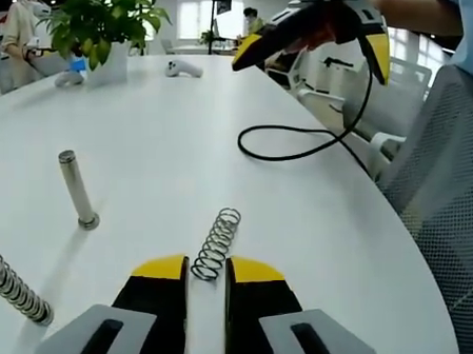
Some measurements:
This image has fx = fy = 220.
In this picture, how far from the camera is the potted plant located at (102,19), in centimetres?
46.9 centimetres.
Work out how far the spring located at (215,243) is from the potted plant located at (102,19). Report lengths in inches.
24.3 inches.
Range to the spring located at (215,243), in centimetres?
13.0 centimetres.
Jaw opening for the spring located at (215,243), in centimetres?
1.7 centimetres.
